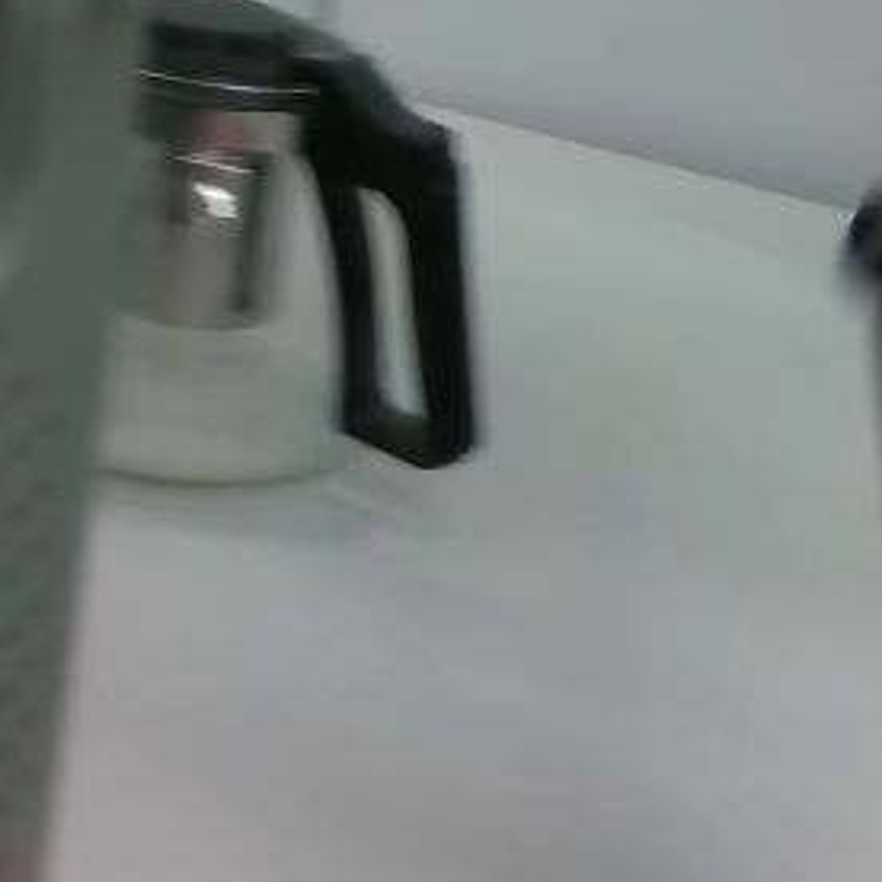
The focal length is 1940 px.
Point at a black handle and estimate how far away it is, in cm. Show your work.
Pixel: (362, 139)
Opposite edges: (368, 63), (421, 469)
Size in the image = √((421 - 368)² + (469 - 63)²) = 409 px
Real size ≈ 11.0 cm
Depth = focal length × real size / size in the image = 1940 × 11.0 / 409 = 52.2 cm
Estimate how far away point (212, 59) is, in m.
0.503
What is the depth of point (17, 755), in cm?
30.2
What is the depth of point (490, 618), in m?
0.498
